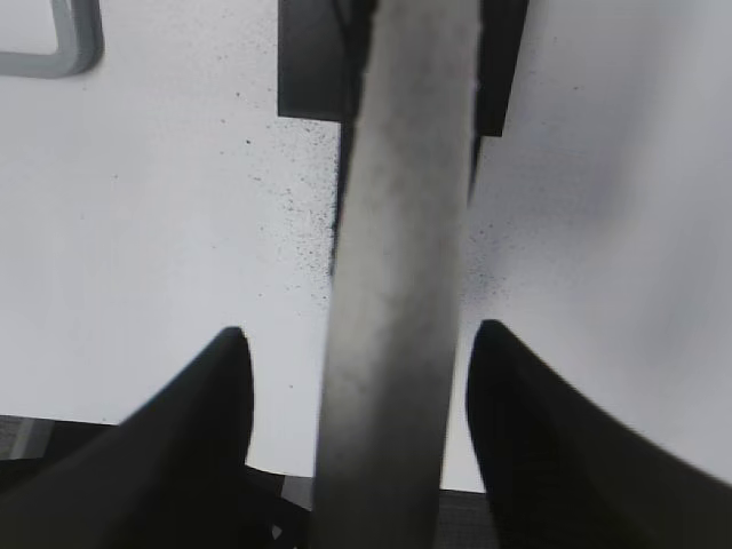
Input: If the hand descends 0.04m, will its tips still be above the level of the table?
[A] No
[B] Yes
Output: [B]
